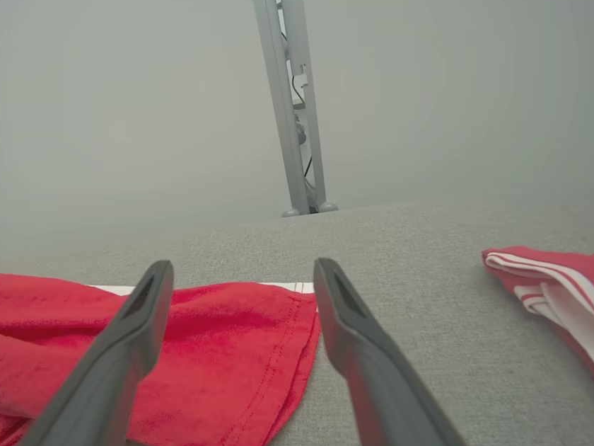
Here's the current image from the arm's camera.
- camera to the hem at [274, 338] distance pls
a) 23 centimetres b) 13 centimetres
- a
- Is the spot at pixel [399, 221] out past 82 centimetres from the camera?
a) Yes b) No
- b
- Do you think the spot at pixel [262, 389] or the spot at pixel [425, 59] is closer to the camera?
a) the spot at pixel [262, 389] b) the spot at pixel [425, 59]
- a
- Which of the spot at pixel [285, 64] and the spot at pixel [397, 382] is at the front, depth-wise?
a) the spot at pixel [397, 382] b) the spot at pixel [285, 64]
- a
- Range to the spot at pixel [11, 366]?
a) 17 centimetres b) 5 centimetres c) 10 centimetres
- a
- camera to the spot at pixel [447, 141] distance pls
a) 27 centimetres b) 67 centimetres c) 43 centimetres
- b
